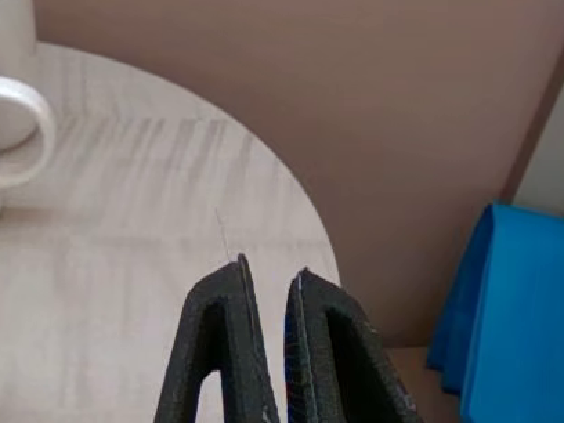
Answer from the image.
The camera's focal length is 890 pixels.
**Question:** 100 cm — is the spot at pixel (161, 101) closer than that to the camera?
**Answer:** Yes.

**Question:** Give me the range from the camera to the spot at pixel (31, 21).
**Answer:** Roughly 56.0 cm.

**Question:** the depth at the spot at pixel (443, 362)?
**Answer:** Roughly 83.5 cm.

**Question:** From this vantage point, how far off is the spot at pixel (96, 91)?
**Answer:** Roughly 64.2 cm.

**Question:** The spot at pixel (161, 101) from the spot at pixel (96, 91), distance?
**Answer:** Roughly 4.9 cm.

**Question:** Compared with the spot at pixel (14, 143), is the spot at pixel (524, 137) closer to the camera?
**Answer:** No.

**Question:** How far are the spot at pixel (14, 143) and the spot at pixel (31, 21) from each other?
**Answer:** Roughly 8.9 cm.

